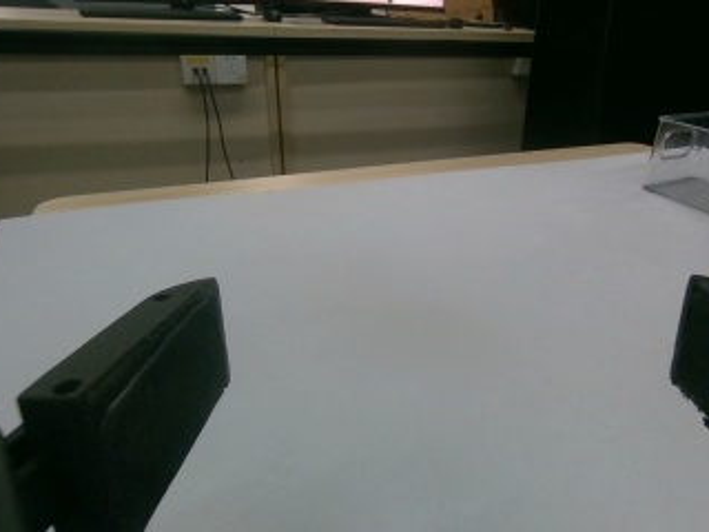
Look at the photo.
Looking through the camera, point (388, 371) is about 0.8ft away.
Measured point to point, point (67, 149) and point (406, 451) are 4.7ft apart.
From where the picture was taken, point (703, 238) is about 1.2ft away.
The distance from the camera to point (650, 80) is 4.2ft.
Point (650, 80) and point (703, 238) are 3.8ft apart.
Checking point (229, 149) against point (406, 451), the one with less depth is point (406, 451).
